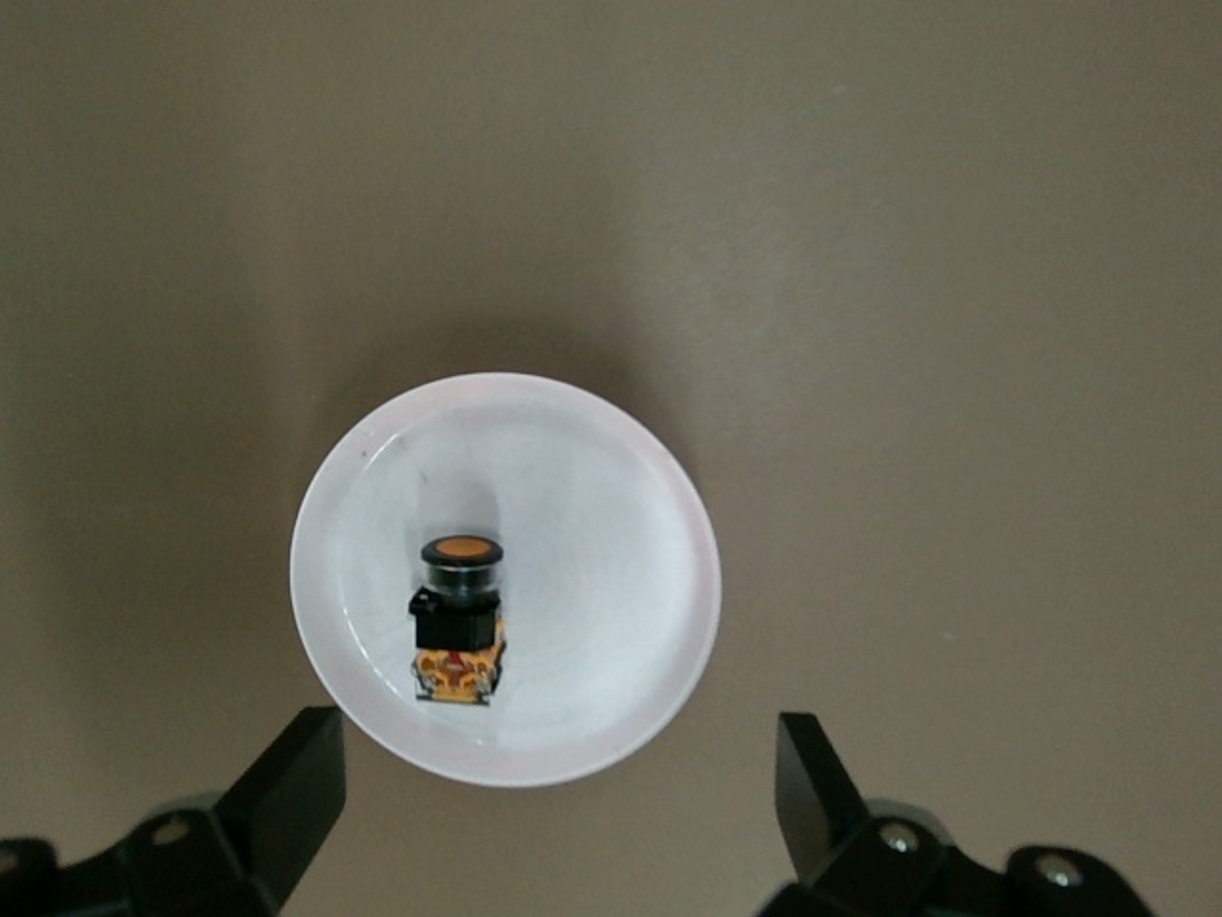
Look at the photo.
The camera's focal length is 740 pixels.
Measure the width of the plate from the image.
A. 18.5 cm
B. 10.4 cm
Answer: A
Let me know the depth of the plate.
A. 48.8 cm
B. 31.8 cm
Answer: B
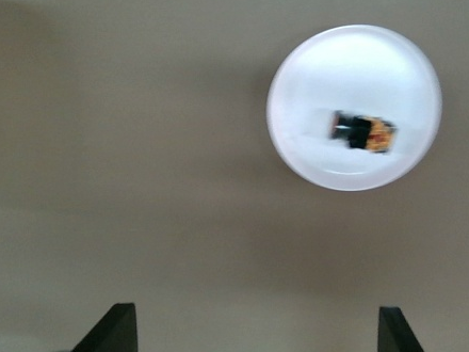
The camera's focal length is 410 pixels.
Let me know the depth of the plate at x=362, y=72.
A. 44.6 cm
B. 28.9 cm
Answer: A
